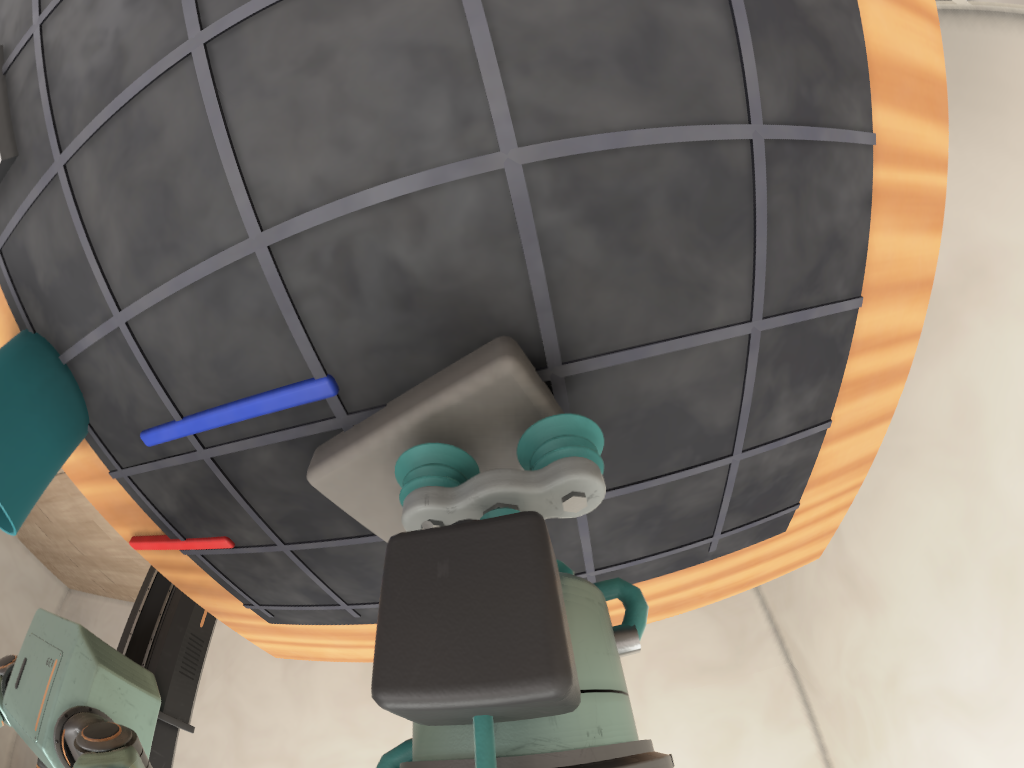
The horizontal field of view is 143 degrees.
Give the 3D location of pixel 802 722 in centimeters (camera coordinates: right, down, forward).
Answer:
(118.4, 138.0, 96.4)

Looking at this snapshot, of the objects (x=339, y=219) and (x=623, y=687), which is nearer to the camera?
(x=623, y=687)

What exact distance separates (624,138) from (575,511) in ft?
0.427

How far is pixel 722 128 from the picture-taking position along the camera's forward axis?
0.121 metres

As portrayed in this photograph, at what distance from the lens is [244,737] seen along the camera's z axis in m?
1.262

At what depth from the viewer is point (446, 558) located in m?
0.068

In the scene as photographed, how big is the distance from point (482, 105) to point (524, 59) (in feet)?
0.073

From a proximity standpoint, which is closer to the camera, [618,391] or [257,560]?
[618,391]

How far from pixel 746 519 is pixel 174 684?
925 mm

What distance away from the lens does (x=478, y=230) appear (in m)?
0.141

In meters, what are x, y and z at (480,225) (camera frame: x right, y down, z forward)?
(-0.011, -0.057, 0.140)

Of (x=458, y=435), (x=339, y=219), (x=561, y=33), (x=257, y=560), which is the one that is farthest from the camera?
(x=257, y=560)

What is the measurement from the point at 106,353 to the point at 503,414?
0.220 meters

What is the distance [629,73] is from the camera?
111 mm

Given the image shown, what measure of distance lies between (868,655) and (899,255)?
4.507ft

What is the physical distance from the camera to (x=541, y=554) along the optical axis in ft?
0.214

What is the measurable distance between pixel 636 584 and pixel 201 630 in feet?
2.732

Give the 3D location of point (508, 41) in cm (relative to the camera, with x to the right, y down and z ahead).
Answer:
(-0.1, -11.4, 10.4)

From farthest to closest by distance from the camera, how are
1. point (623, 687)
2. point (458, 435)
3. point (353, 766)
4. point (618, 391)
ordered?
point (353, 766), point (618, 391), point (458, 435), point (623, 687)

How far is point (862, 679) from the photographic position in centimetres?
72.1

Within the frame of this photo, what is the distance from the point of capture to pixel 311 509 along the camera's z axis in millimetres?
217

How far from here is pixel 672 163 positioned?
5.15 inches

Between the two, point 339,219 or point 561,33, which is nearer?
point 561,33
